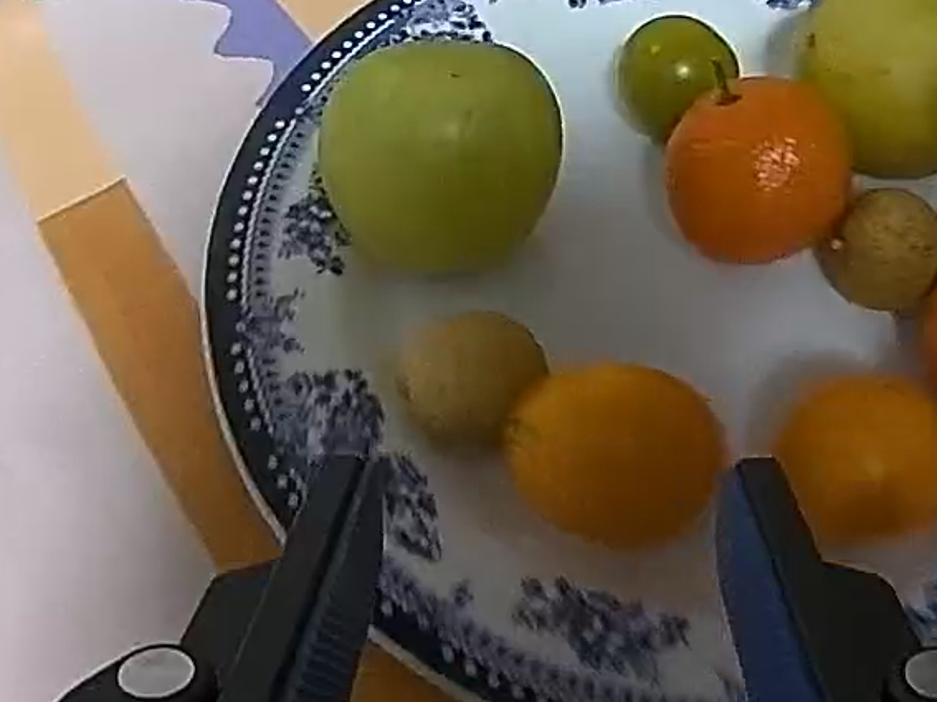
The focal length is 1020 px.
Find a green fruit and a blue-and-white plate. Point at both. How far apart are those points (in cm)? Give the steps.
Green fruit: pixel (437, 131), depth ≈ 19.1 cm
Blue-and-white plate: pixel (574, 638), depth ≈ 16.2 cm
Offset in the image plane ≈ 9.1 cm
Depth offset = 19.1 - 16.2 = 2.9 cm
Distance = √(offset in the image plane² + depth offset²) = √(9.1² + 2.9²) = 9.6 cm
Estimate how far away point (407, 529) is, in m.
0.173
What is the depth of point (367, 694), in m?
0.163
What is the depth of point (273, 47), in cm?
26.7
